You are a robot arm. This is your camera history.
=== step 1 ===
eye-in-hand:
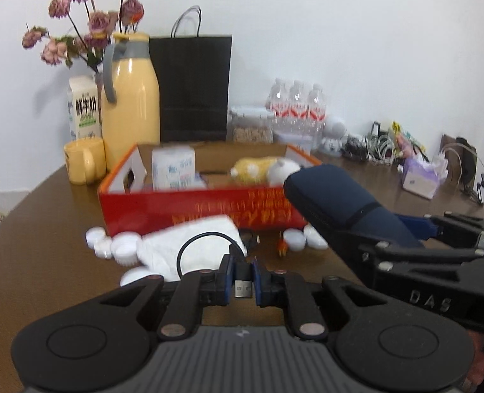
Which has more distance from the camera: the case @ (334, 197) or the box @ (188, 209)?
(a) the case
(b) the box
b
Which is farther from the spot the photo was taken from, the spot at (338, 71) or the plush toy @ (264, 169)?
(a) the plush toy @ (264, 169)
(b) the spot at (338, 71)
b
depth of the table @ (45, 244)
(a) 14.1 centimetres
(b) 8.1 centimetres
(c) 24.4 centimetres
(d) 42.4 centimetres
c
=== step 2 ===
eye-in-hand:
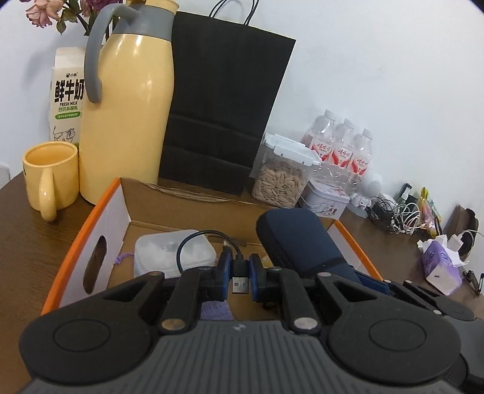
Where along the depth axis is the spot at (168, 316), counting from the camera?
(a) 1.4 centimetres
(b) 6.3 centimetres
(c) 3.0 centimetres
b
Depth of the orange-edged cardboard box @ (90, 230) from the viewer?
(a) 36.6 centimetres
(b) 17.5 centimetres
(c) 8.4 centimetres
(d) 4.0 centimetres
b
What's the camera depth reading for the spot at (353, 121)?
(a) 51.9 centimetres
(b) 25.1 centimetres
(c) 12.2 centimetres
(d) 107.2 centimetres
a
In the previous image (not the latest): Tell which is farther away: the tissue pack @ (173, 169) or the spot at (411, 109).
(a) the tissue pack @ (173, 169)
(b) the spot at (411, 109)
b
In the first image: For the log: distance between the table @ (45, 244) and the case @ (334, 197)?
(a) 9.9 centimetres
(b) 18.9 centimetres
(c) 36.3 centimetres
c
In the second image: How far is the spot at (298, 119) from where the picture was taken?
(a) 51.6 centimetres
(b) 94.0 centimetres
a
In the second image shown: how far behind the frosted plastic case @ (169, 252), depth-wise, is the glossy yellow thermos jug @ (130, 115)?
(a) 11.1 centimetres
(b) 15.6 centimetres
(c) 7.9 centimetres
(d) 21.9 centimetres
c
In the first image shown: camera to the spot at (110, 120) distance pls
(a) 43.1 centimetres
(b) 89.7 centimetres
a
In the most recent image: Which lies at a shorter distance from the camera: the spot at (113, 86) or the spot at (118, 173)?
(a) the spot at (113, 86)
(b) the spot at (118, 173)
a
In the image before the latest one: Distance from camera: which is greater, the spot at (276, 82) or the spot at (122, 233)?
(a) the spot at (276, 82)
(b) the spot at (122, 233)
a
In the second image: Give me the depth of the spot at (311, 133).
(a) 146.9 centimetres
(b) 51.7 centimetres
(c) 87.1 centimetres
b
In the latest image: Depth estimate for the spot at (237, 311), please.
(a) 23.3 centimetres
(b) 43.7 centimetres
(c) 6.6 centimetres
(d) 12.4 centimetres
a
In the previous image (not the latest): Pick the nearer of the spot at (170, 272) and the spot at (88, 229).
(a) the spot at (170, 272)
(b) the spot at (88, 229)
a
